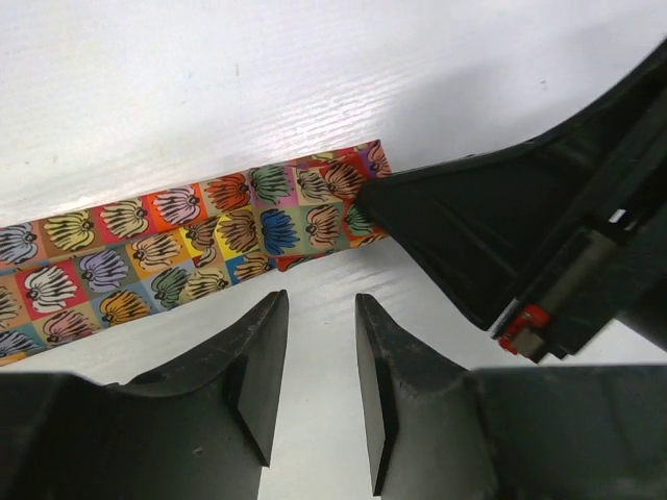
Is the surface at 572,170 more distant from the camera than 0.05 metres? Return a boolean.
True
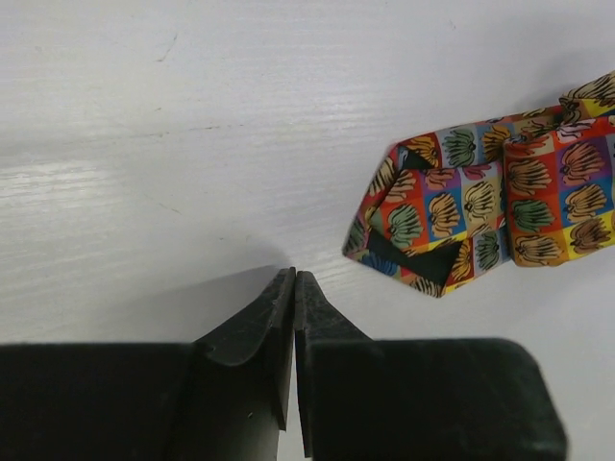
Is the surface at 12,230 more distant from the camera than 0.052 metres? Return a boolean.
True
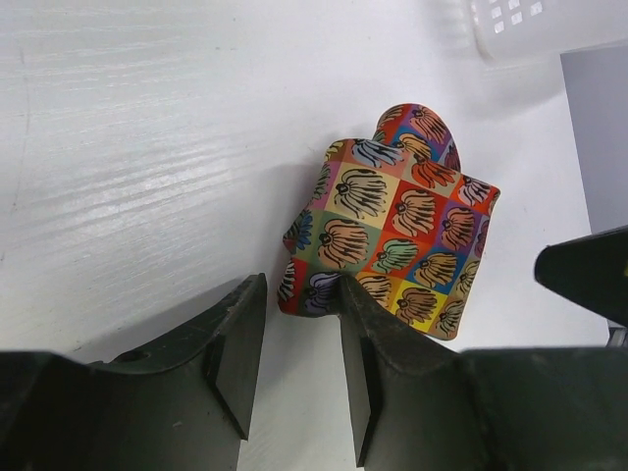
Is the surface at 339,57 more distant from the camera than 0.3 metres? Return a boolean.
False
